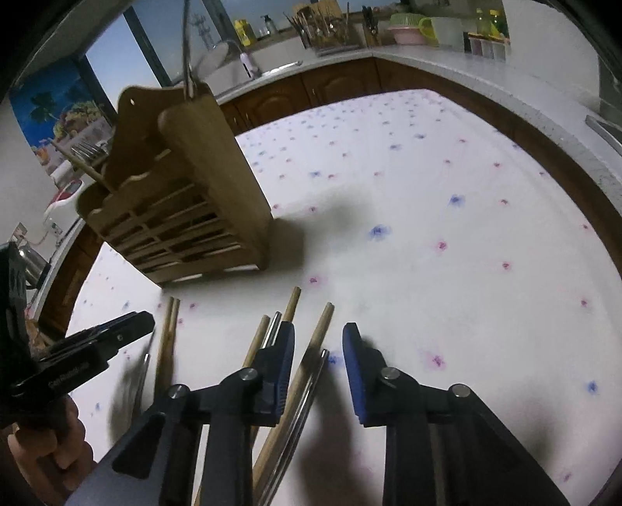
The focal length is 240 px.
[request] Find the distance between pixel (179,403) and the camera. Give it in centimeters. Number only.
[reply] 6.2
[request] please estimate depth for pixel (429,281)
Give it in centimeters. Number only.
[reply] 13.7
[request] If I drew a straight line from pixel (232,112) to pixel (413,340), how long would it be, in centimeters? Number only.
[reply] 127.1
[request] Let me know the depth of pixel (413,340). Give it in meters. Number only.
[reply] 0.121
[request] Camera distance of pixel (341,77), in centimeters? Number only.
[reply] 85.2
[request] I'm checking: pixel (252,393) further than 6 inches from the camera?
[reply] Nope
